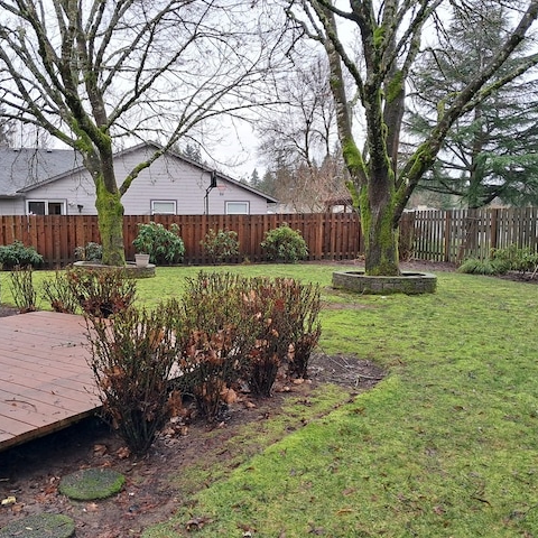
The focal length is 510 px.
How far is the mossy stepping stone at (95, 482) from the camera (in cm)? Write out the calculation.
Edge pixels: (58, 488), (125, 480)
Real size ≈ 32.9 cm
Size in pixels = √((125 - 58)² + (488 - 480)²) = 67 px
Depth = focal length × real size / size in pixels = 510 × 32.9 / 67 = 250.4 cm
